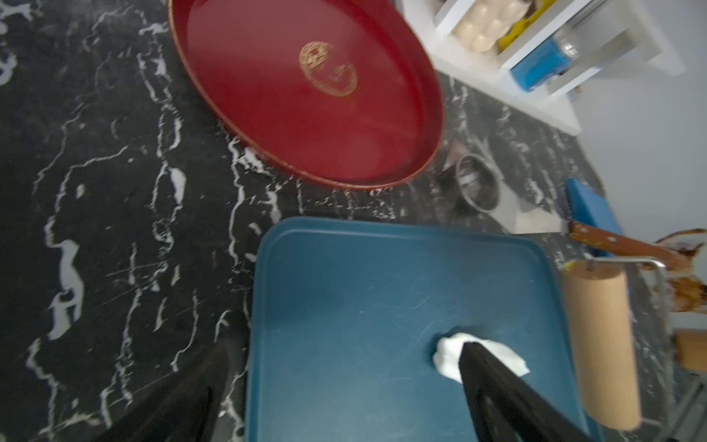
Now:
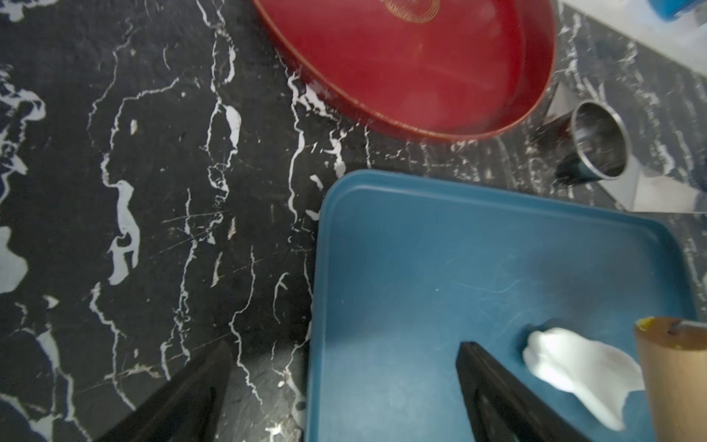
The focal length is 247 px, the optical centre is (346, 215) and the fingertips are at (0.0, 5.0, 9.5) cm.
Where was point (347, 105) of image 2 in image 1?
[279, 165]
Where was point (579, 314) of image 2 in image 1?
[478, 319]
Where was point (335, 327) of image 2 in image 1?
[272, 354]
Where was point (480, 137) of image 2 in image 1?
[393, 184]
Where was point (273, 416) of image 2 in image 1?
out of view
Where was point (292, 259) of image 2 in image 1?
[233, 298]
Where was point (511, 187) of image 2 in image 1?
[421, 221]
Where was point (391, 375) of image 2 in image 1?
[323, 391]
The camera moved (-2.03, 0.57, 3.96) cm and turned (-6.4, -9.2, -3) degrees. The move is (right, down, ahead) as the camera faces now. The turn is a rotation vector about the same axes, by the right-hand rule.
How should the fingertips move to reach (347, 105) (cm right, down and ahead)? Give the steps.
Match in image 1: (279, 165)
Lens distortion: small, but non-square pixels can throw off triangulation
Estimated depth ≈ 16.7 cm
Right of the camera ≈ 0.1 cm
Down from the camera ≈ -7.0 cm
From the fingertips = (right, down, depth) - fingertips = (0.1, -7.0, 16.7) - (0.0, 5.0, 9.5) = (0.1, -12.0, 7.2) cm
If I closed now, would that point be between the fingertips? no
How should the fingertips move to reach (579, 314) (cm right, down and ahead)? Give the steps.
Match in image 1: (478, 319)
Lens distortion: small
Corrected for the turn = (478, 319) rotated by (6.4, 9.2, 3) degrees = (521, 305)
Parallax in x = 521 - 579 = -58 px
Pixels from centre = 521 - 346 = 175 px
Depth = (focal length * move right - pixels from centre * move ahead) / parallax = (247 * (-2.03) - 175 * 3.96) / (-58) = (-501.41 - 693) / (-58) = -1194.41 / (-58) = 20.6 cm
Right of the camera ≈ 19.6 cm
Down from the camera ≈ 7.6 cm
From the fingertips = (right, down, depth) - fingertips = (19.6, 7.6, 20.6) - (0.0, 5.0, 9.5) = (19.6, 2.6, 11.1) cm
If I closed now, would that point be between the fingertips? no
